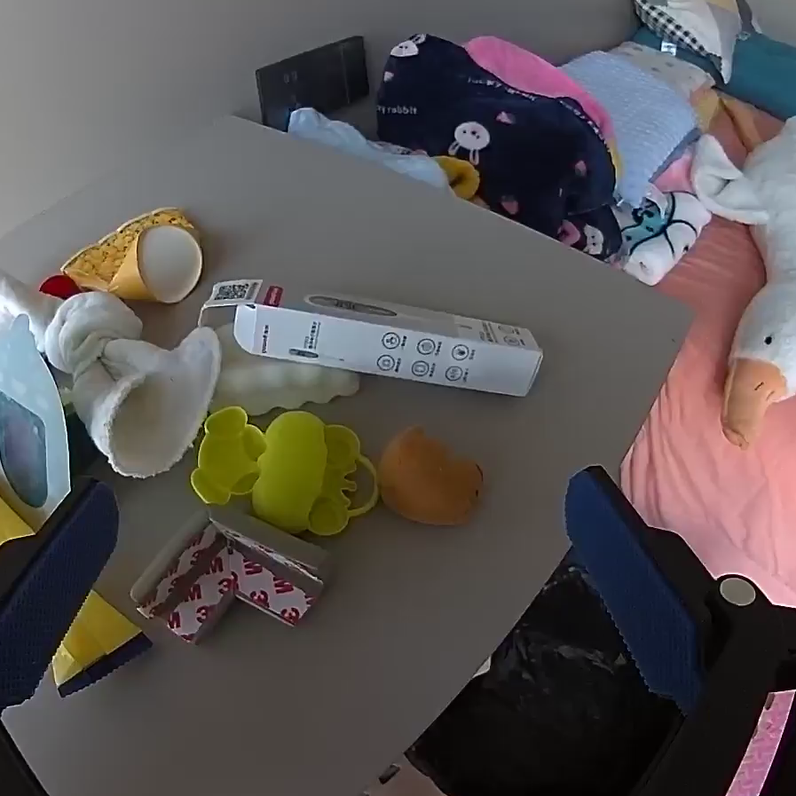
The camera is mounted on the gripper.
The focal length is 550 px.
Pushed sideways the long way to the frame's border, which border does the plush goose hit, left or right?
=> left
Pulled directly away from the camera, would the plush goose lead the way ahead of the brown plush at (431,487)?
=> yes
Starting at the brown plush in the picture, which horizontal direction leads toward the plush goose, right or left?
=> right
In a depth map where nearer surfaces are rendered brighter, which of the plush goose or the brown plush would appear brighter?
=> the brown plush
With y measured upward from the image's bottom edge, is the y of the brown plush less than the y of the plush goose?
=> yes
